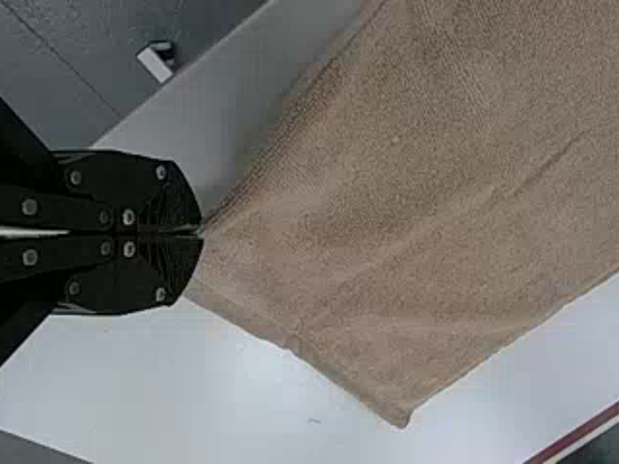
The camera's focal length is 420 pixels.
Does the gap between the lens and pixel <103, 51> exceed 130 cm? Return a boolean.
False
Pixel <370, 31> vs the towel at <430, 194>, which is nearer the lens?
pixel <370, 31>
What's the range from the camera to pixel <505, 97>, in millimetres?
253
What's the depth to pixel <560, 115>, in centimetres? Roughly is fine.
27
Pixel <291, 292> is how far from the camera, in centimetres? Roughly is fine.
29
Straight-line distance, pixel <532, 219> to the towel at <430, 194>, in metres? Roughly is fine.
0.10
